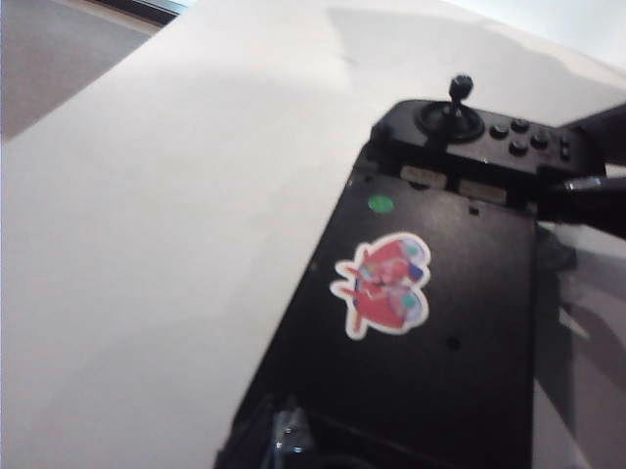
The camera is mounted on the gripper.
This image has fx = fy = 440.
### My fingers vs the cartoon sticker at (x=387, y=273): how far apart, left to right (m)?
0.032 meters to the right

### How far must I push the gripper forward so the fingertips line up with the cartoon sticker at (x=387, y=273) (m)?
~0.069 meters

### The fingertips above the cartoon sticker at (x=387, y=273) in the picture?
no

